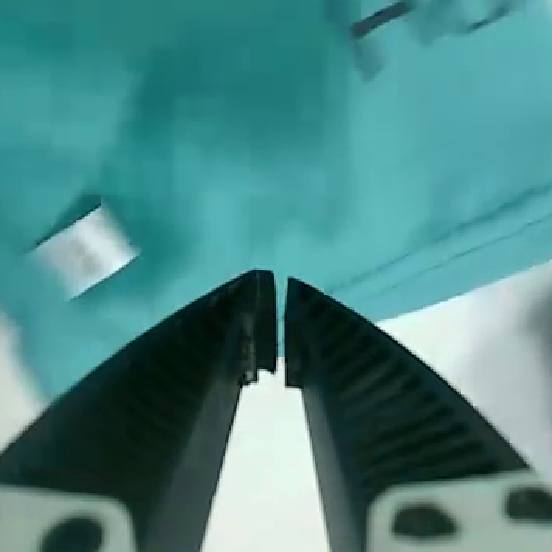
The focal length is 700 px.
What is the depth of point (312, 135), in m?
0.175
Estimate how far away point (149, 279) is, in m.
0.180
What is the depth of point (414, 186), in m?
0.182
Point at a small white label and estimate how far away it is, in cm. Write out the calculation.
Location: (87, 250)
Endpoints: (56, 272), (120, 230)
Size in pixels = sqrt((120 - 56)^2 + (272 - 230)^2) = 77 px
Actual size ≈ 1.9 cm
Distance from the camera = focal length * actual size / size in pixels = 700 * 1.9 / 77 = 17.3 cm
